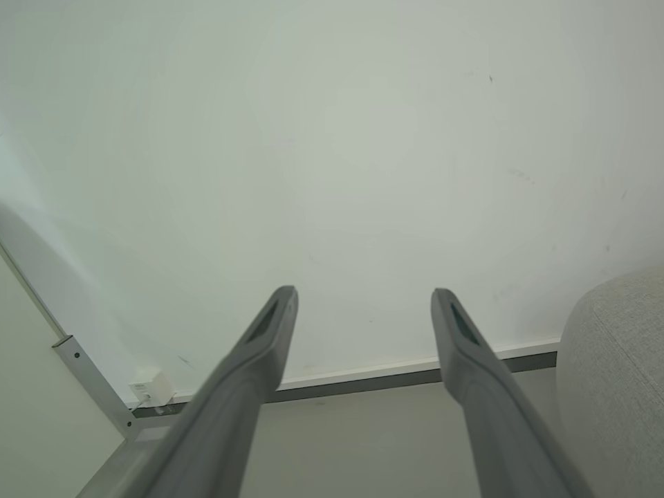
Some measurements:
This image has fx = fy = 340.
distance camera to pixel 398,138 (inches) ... 23
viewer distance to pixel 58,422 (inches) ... 30
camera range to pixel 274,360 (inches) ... 3
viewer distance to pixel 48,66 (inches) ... 28
